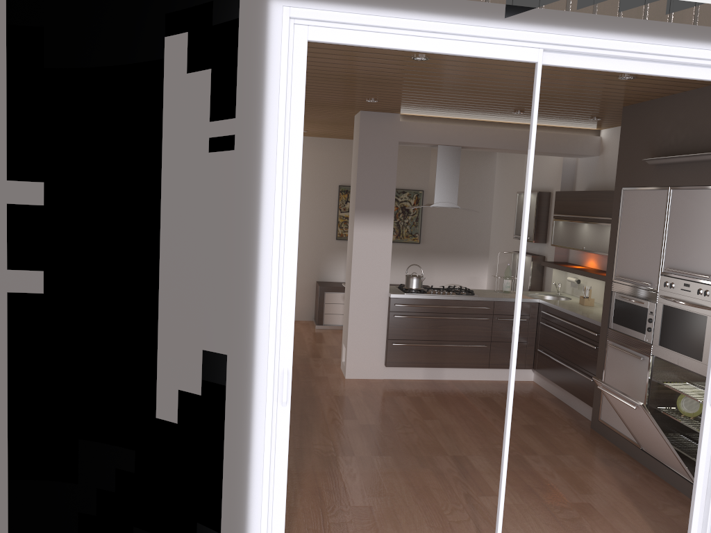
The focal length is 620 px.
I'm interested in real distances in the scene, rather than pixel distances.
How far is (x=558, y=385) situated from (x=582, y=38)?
158 inches

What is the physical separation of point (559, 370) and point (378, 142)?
112 inches

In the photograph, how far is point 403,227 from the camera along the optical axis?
922cm

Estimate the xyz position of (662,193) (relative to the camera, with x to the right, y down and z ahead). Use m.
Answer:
(2.23, -0.53, 4.47)

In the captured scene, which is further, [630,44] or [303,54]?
[630,44]

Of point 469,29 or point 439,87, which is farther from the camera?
point 439,87

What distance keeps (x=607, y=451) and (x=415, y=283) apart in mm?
2400

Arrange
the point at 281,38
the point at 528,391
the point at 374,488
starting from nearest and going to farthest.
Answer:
the point at 281,38
the point at 374,488
the point at 528,391

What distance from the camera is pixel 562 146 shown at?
20.9 feet

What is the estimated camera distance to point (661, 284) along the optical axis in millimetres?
4421

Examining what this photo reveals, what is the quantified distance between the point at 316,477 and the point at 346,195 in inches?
219

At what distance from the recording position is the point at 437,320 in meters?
6.31

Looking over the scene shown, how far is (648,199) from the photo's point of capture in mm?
4625

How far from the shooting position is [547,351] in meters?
6.22

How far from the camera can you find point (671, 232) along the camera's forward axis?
14.3 ft

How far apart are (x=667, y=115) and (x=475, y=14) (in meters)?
2.49

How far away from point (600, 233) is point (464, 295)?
56.7 inches

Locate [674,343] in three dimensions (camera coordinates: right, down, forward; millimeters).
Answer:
(2207, 536, 4260)

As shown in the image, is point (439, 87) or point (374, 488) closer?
point (374, 488)

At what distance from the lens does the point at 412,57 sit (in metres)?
3.69

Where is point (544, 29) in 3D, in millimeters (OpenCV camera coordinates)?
(828, -1038, 2695)

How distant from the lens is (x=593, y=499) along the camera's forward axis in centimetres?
396

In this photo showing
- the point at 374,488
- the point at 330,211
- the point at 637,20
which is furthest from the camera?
the point at 330,211
